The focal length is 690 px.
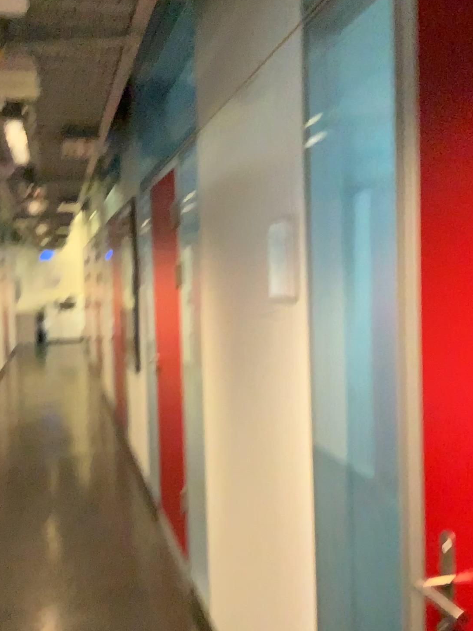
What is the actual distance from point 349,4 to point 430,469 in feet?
3.45

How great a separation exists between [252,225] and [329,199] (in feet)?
1.64

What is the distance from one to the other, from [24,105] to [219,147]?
0.88 m

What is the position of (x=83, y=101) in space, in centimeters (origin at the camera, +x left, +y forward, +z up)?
(66, 296, 92)

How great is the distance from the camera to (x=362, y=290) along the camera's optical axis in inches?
65.4

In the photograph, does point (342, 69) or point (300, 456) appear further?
point (300, 456)

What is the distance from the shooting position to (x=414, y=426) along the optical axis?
1.21 meters

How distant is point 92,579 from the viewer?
11.7ft

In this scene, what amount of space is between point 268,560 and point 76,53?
178 centimetres

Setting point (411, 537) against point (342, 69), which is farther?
point (342, 69)

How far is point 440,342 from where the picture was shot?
113 centimetres

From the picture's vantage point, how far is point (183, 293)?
3.42 metres

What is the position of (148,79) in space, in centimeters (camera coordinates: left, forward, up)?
(63, 488, 167)

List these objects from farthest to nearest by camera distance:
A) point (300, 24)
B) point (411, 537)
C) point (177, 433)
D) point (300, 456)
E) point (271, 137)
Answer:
point (177, 433) → point (271, 137) → point (300, 456) → point (300, 24) → point (411, 537)

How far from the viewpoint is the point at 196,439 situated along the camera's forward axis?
3169 mm

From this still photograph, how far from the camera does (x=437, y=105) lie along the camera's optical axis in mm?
1098

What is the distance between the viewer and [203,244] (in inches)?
114

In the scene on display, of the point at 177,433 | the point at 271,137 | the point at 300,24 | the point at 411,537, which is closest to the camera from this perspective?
the point at 411,537

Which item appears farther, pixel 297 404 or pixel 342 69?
pixel 297 404

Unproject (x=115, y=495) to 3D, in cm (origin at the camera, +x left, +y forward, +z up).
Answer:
(85, 487, -126)

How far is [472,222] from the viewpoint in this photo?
40.0 inches

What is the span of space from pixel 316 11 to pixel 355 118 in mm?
266

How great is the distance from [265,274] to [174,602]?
1968 mm
